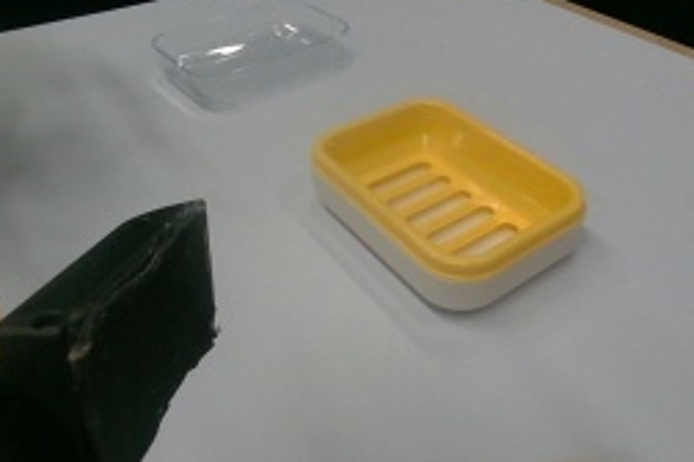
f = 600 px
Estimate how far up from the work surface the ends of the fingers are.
13.6 centimetres
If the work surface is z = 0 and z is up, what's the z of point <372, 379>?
0.0 centimetres
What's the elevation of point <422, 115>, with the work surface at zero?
3.2 centimetres
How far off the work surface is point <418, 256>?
3.1 centimetres
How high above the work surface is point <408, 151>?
1.5 centimetres
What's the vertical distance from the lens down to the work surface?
21.1 centimetres
